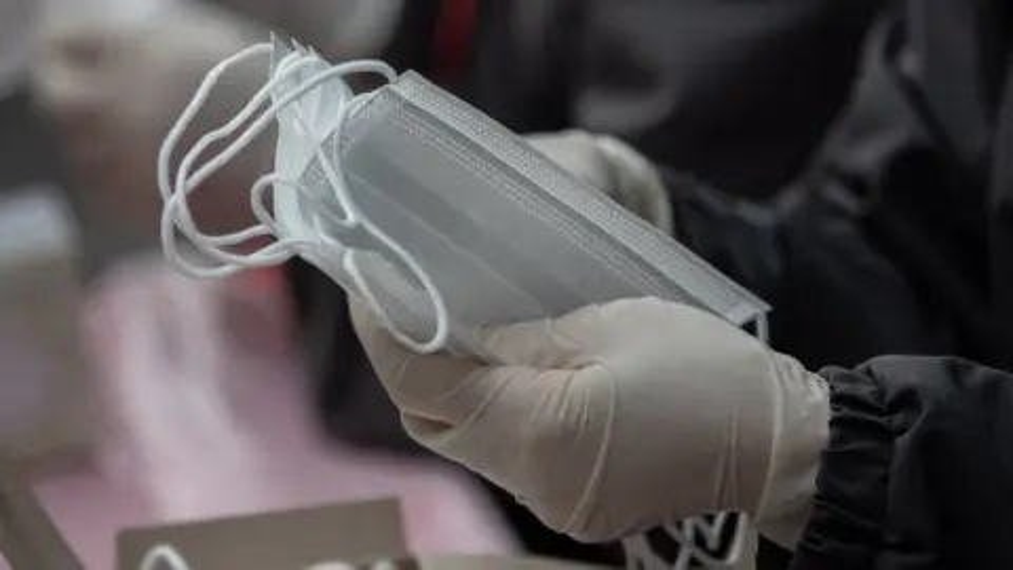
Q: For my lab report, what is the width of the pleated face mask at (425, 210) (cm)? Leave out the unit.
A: 8.8
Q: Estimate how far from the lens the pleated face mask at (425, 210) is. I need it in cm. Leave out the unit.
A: 94.1
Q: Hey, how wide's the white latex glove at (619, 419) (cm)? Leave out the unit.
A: 8.7
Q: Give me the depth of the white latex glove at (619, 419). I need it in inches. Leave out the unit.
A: 36.3
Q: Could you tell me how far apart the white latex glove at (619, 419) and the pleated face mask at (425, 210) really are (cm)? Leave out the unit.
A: 10.4
